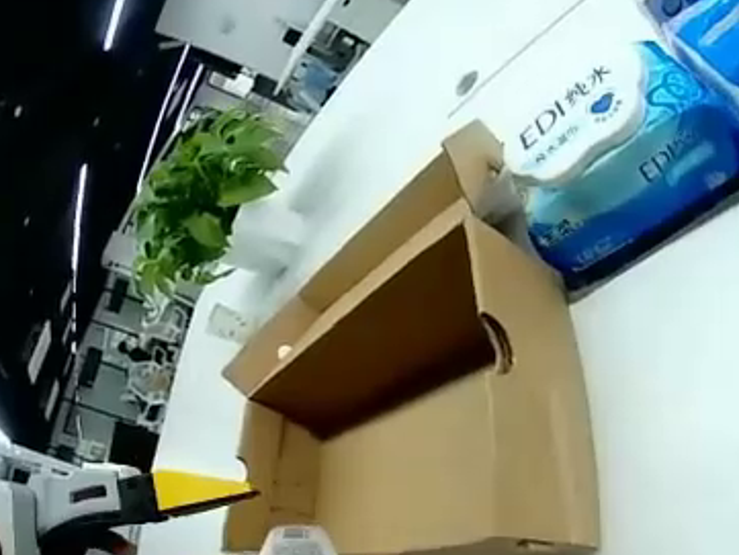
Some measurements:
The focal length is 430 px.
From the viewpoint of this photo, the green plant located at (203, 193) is 67.4 centimetres away.
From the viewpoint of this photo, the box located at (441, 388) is 30.7 centimetres away.
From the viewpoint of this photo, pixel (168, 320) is 553.3 centimetres away.
